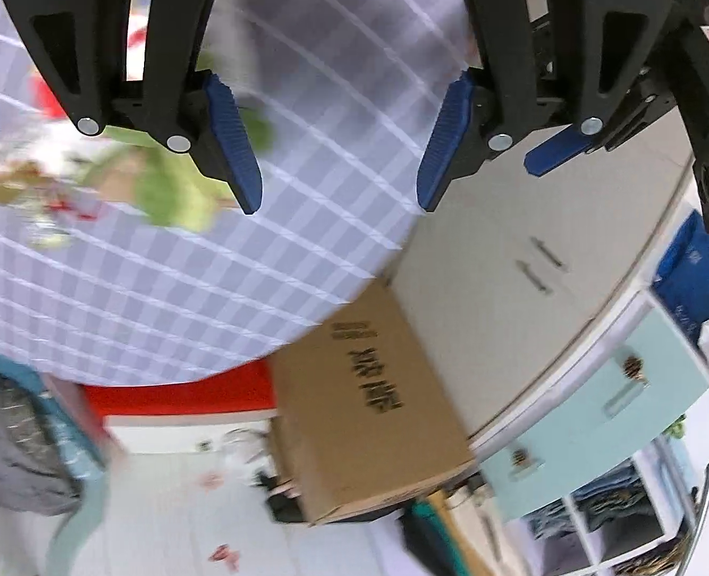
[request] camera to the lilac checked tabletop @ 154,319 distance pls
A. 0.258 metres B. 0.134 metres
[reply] A
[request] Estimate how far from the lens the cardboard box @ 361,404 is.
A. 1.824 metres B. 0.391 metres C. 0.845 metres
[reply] C
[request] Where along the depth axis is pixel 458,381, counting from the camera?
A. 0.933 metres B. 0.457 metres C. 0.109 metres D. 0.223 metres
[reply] A
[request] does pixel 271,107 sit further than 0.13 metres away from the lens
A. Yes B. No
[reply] A
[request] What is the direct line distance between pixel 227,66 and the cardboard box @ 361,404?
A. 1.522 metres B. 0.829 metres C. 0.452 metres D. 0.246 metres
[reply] B
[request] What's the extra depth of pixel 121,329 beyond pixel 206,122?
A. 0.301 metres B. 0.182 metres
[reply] B
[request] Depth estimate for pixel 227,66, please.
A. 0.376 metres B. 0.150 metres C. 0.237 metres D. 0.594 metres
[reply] B
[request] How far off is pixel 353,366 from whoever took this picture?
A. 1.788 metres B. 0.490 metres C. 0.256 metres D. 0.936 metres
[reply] D
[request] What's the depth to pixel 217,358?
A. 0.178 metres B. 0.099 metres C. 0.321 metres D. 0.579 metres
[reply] C
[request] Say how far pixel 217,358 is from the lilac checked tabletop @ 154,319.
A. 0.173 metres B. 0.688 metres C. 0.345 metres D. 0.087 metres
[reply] D
